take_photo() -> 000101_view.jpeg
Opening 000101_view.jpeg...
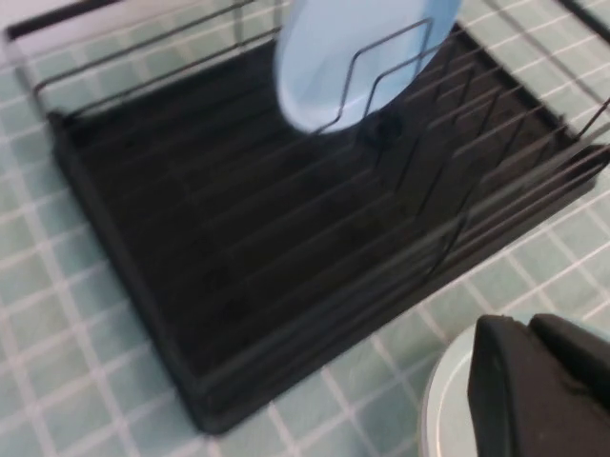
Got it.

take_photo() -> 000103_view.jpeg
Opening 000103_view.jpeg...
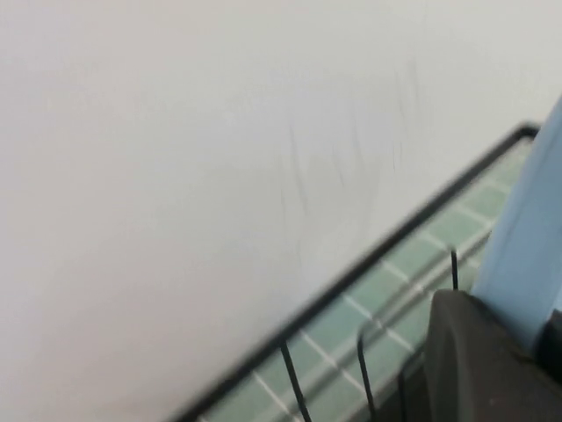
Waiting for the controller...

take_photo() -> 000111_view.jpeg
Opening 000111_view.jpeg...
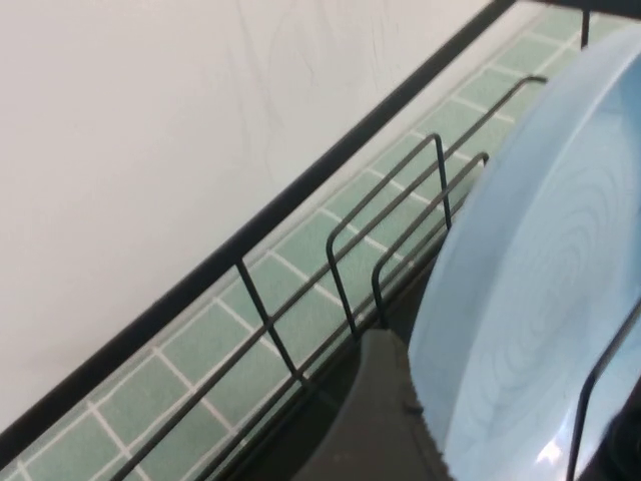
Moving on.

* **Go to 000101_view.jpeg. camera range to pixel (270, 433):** 42.3cm.
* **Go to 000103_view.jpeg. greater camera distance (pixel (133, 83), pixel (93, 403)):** Pixel (93, 403).
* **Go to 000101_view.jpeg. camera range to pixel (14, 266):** 48.5cm.
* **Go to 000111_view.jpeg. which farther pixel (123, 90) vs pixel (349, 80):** Pixel (349, 80).
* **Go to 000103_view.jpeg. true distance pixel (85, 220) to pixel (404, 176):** 27.9cm.
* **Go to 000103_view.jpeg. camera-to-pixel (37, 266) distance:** 32.5cm.
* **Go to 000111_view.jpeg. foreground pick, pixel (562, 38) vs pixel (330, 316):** Pixel (330, 316).
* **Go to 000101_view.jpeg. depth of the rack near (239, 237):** 48.7cm.
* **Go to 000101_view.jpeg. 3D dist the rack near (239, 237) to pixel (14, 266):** 18.8cm.
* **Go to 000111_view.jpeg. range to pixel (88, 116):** 32.1cm.
